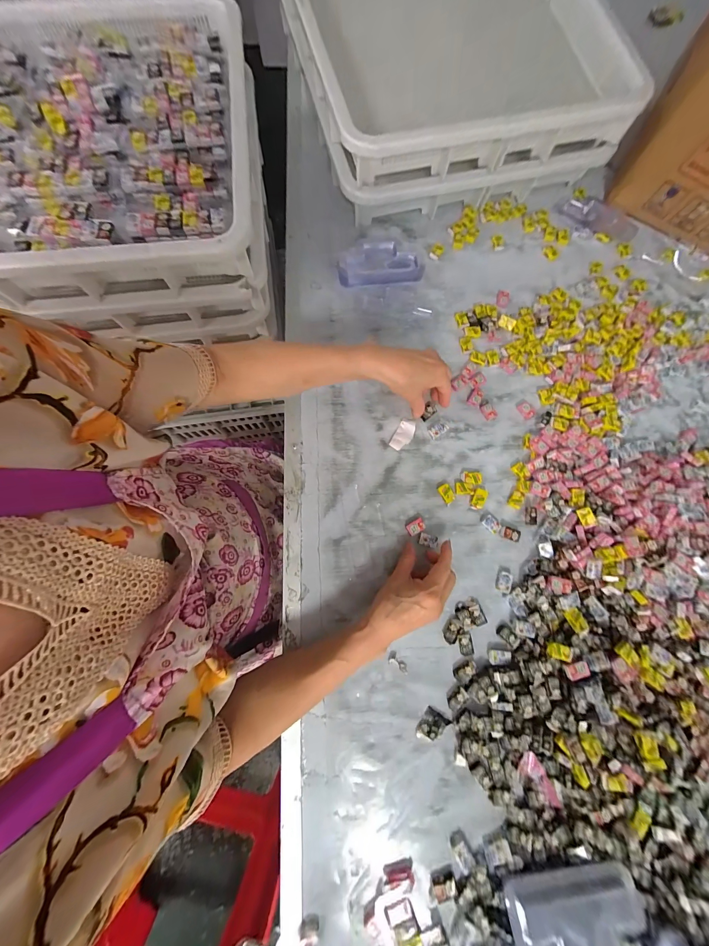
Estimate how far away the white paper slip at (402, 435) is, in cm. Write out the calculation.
Edges: (413, 421), (395, 450)
Actual span ≈ 5.4 cm
Span in the image = sqrt((413 - 395)^2 + (450 - 421)^2) = 34 px
Focal length ≈ 300 px
Distance = focal length * actual span / span in the image = 300 * 5.4 / 34 = 47.6 cm
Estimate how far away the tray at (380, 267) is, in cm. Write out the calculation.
Edges: (337, 270), (423, 265)
Actual span ≈ 14.7 cm
Span in the image = sqrt((423 - 337)^2 + (270 - 265)^2) = 86 px
Distance = focal length * actual span / span in the image = 300 * 14.7 / 86 = 51.3 cm
